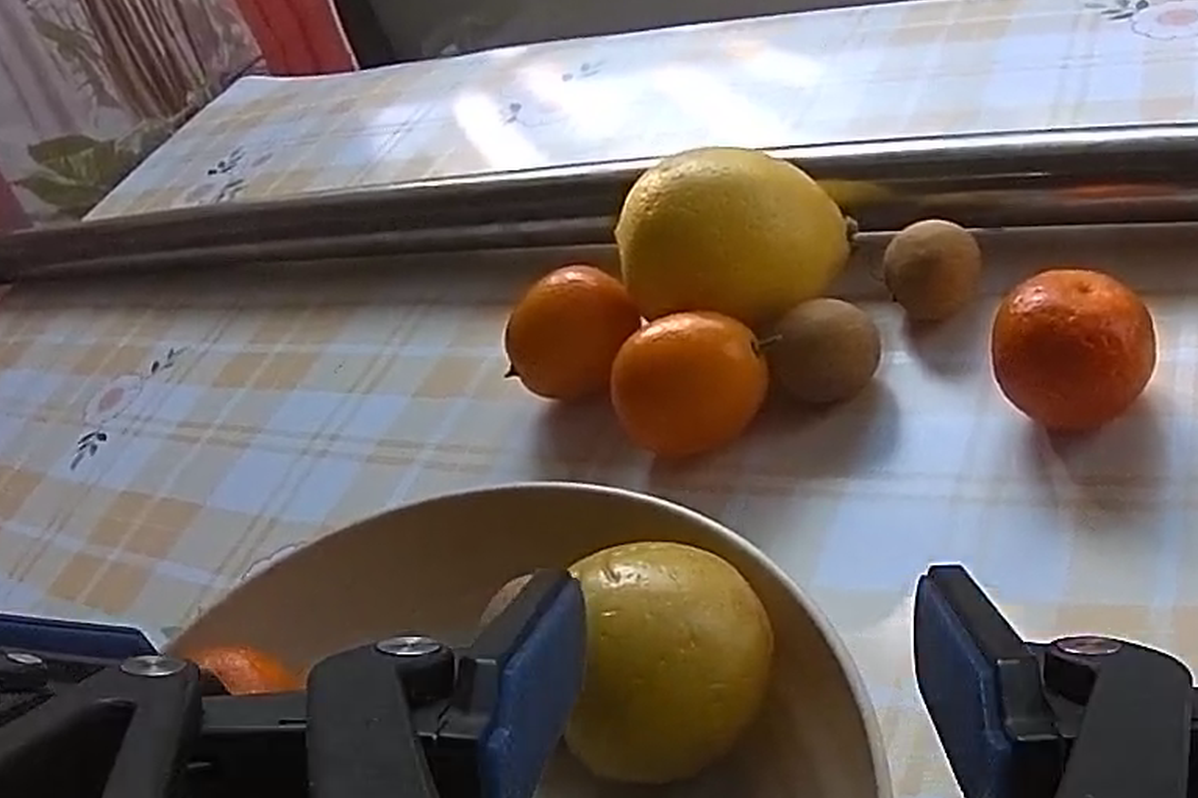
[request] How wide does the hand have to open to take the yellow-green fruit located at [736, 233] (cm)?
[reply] 6.2
